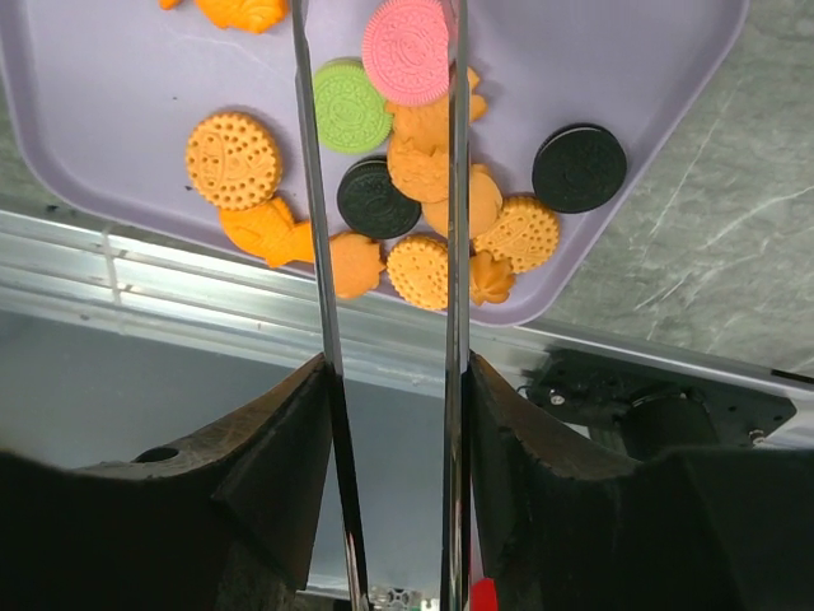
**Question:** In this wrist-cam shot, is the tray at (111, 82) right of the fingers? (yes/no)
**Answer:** No

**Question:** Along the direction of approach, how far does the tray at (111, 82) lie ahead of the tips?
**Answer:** Approximately 0.157 metres.

